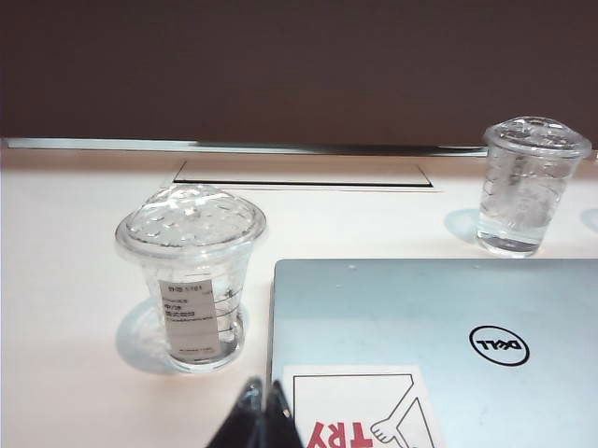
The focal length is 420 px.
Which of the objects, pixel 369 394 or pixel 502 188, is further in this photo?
pixel 502 188

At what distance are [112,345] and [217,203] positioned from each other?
139 mm

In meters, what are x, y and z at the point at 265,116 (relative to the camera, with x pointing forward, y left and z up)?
(0.696, 0.067, 0.179)

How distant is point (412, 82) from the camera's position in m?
0.671

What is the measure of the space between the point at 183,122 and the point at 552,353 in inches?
23.88

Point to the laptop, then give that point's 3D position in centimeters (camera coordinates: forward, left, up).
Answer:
(439, 346), at (30.4, -9.5, -8.7)

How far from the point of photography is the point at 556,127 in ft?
1.429

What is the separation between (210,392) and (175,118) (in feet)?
1.709

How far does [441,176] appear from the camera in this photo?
2.161ft

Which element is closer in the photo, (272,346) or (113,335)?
(272,346)

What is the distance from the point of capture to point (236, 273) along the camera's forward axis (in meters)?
0.275

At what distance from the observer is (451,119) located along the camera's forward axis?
70.3 cm

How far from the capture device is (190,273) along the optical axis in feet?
0.826

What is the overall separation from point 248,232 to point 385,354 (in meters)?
0.128

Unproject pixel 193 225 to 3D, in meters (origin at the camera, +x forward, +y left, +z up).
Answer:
(0.272, 0.072, 0.000)

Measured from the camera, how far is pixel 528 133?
427 millimetres

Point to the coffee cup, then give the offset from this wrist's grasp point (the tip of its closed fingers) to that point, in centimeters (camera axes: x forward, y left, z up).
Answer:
[192, 274], offset (15.8, 5.9, 0.8)

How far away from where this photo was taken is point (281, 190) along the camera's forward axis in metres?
0.591

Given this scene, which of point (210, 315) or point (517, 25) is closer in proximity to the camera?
point (210, 315)
